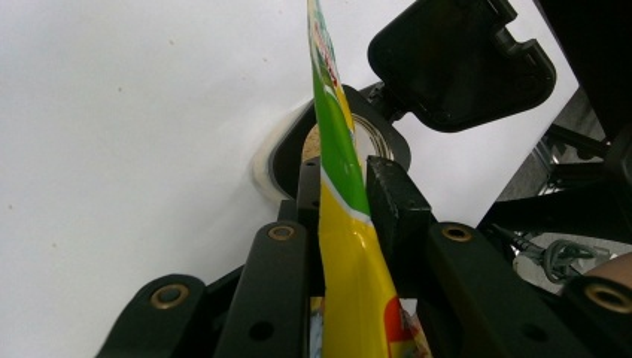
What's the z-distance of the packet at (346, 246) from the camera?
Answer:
The packet at (346, 246) sits about 7.6 centimetres away.
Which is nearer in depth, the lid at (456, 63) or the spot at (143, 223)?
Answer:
The lid at (456, 63) is nearer the lens.
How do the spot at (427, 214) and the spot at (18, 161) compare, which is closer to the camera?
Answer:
The spot at (427, 214) is nearer the lens.
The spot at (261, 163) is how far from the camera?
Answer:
Looks like 25.3 centimetres.
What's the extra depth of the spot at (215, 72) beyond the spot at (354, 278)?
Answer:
16.7 centimetres, approximately.
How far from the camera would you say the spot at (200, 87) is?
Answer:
Roughly 23.6 centimetres from the viewpoint.
